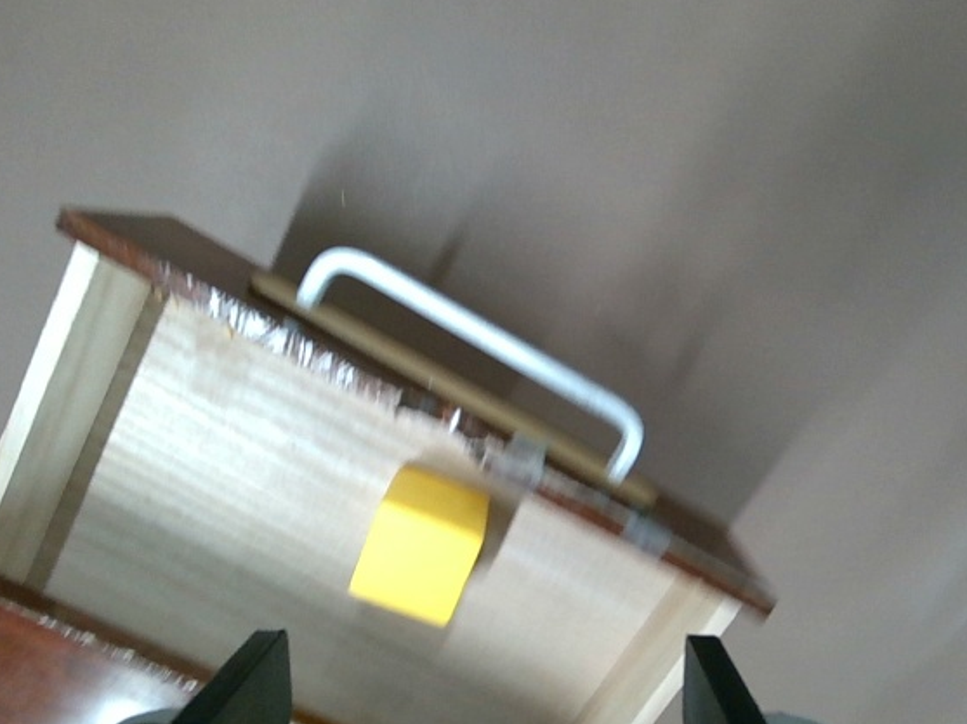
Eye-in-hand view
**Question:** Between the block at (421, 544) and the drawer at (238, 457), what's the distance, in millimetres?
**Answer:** About 114 millimetres

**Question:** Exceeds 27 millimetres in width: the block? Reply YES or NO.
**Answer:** YES

